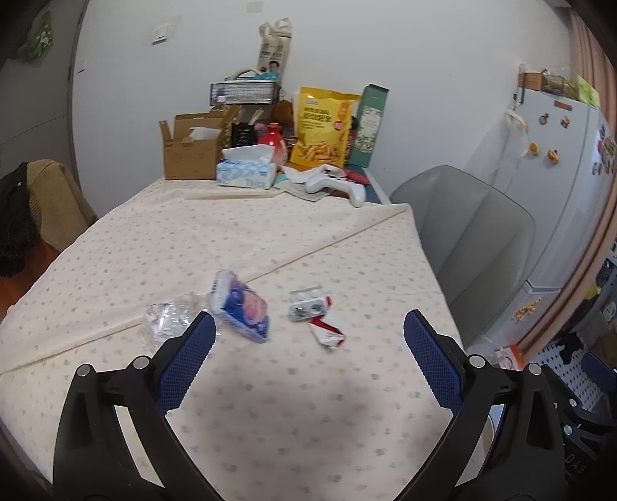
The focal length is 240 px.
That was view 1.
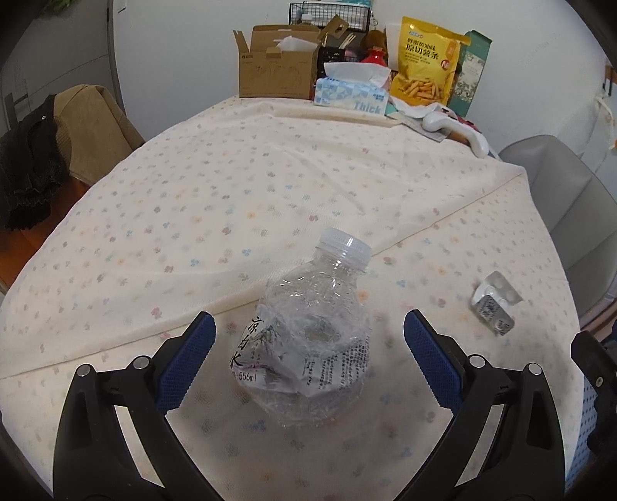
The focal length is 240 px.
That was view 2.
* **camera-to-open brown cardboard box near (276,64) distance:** 38 cm
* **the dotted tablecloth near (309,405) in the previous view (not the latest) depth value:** 19 cm
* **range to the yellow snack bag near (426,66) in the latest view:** 46 cm
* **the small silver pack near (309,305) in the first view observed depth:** 26 cm
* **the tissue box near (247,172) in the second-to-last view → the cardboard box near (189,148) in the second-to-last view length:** 18 cm
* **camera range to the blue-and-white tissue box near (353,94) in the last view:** 37 cm
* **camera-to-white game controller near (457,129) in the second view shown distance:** 37 cm
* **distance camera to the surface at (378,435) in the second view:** 10 cm
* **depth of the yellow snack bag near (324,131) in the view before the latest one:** 73 cm
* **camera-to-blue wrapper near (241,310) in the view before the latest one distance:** 22 cm
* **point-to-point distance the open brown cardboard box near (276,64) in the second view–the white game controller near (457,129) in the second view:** 39 cm
